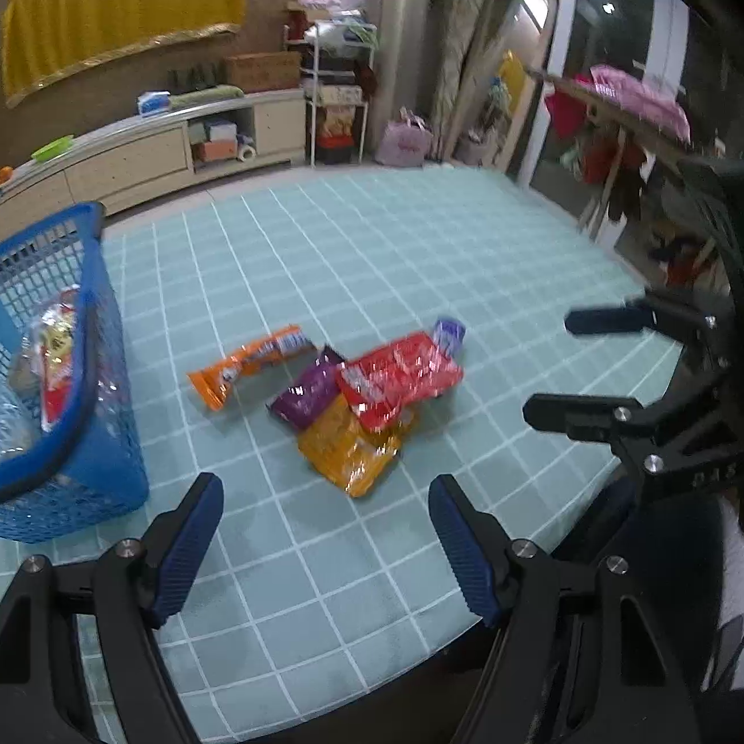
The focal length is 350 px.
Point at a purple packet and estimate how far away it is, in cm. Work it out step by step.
Position in the image: (313, 391)
Edges: (298, 377), (328, 405)
Apparent span = sqrt((328 - 298)^2 + (405 - 377)^2) = 41 px
Real span: about 3.2 cm
Depth = focal length * real span / apparent span = 350 * 3.2 / 41 = 27.3 cm
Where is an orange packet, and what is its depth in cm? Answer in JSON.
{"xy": [214, 380], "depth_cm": 24.6}
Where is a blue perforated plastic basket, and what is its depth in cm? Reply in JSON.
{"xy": [81, 476], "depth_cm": 14.2}
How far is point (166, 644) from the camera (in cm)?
16.0
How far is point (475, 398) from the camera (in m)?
0.276
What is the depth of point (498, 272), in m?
0.383
